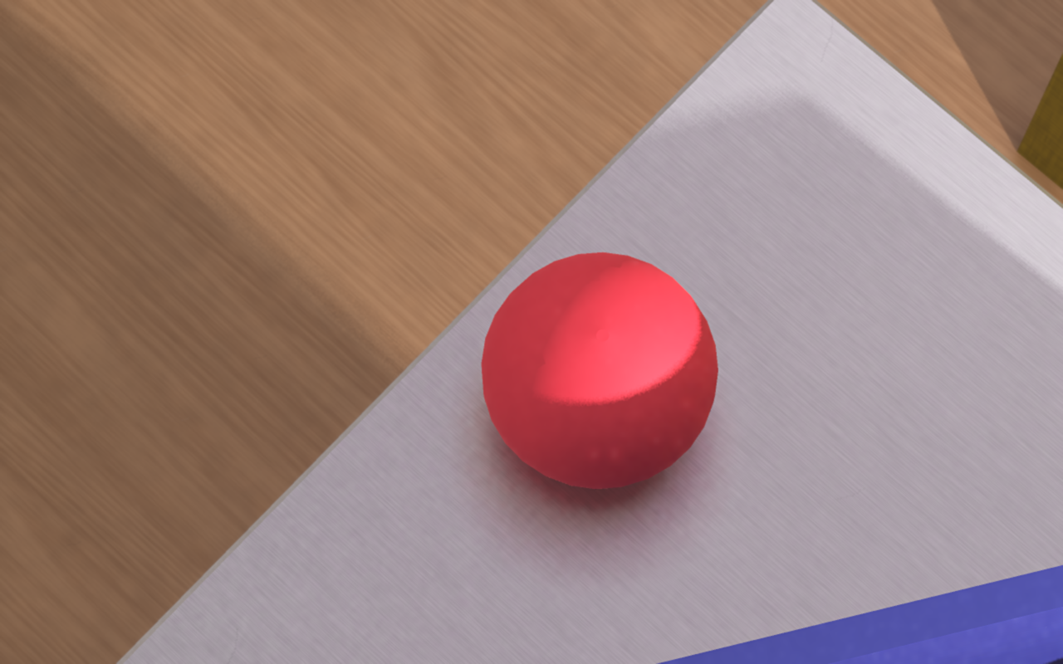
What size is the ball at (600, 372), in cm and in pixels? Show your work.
Actual size: about 6.8 cm
Endpoints: (516, 288), (682, 454)
Apparent size = sqrt((682 - 516)^2 + (454 - 288)^2) = 235 px
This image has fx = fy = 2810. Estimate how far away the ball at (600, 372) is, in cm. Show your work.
Distance = focal length * actual size / apparent size = 2810 * 6.8 / 235 = 81.3 cm
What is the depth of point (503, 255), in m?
1.743
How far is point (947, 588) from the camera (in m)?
0.845
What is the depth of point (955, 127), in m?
0.889
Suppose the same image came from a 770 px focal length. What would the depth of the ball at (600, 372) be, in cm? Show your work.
Distance = focal length * actual size / apparent size = 770 * 6.8 / 235 = 22.3 cm
